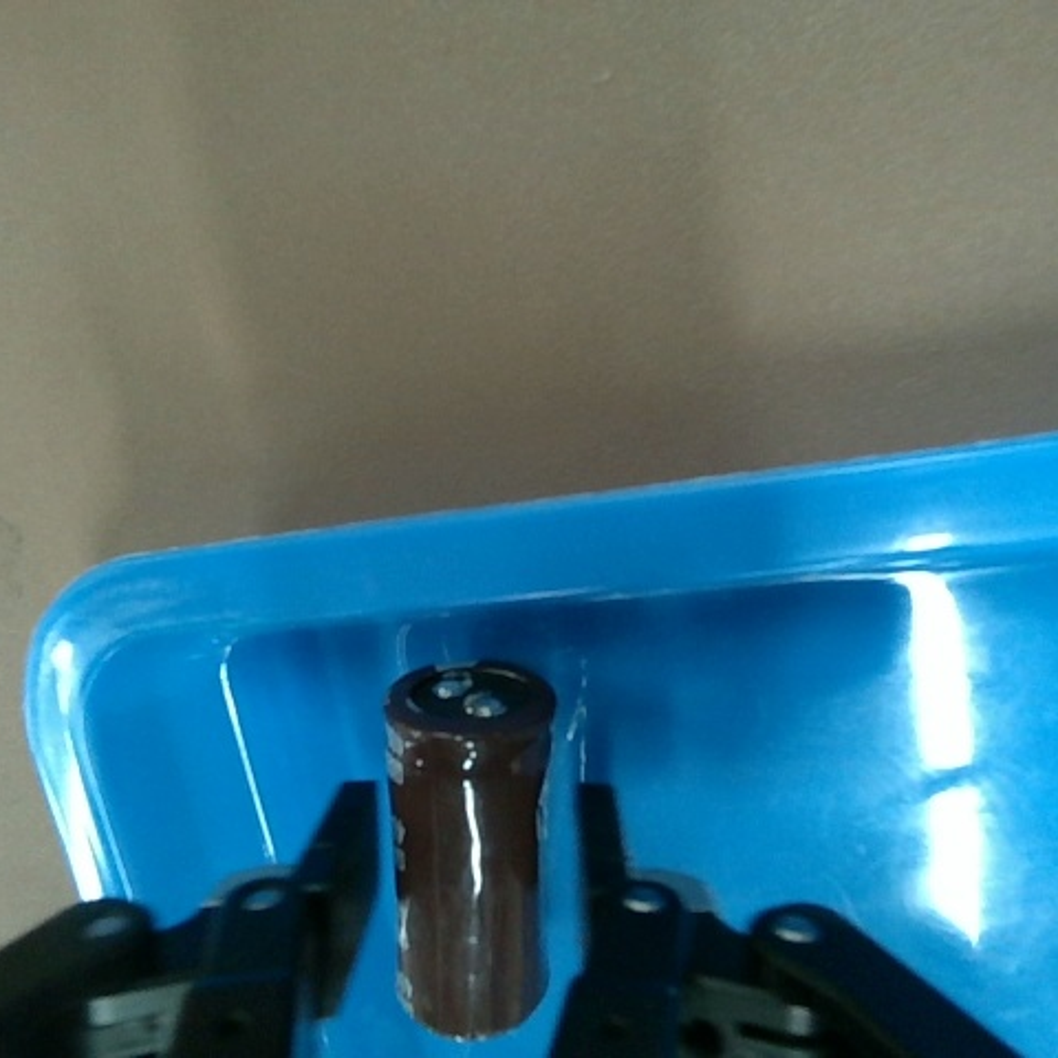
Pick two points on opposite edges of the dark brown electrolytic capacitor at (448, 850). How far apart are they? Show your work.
True size: about 2.4 cm
Endpoints: (395, 850), (538, 850)
Size in pixels = 538 - 395 = 143 px
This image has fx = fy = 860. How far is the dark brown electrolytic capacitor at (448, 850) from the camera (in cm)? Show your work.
Depth = focal length * true size / size in pixels = 860 * 2.4 / 143 = 14.4 cm
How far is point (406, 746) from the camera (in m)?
0.136
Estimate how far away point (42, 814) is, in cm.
20.7
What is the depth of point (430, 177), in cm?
14.3
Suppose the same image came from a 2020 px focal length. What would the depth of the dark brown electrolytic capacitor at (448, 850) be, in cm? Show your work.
Depth = focal length * true size / size in pixels = 2020 * 2.4 / 143 = 33.9 cm
